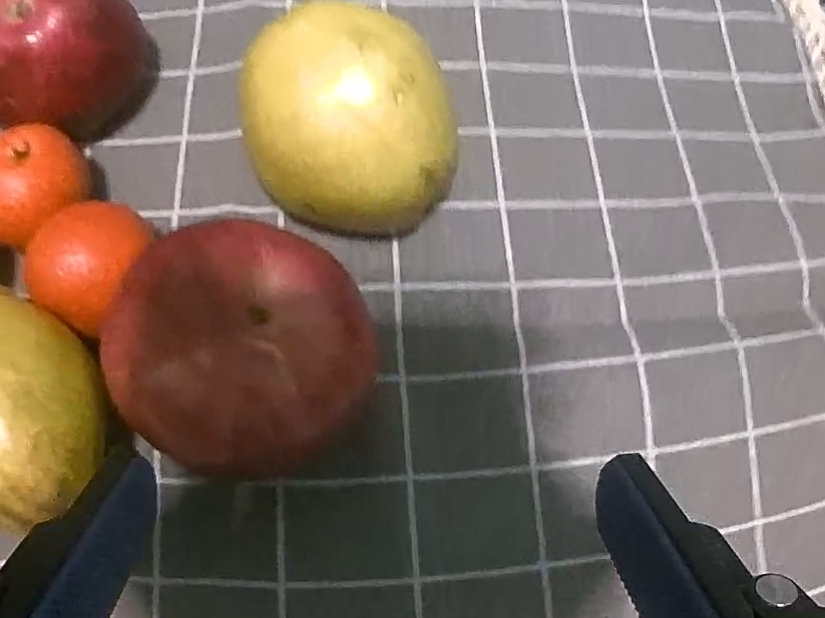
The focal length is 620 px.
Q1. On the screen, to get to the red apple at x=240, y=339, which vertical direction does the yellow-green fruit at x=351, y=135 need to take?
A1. down

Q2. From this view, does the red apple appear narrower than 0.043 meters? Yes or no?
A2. no

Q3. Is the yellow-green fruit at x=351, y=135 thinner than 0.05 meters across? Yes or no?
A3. no

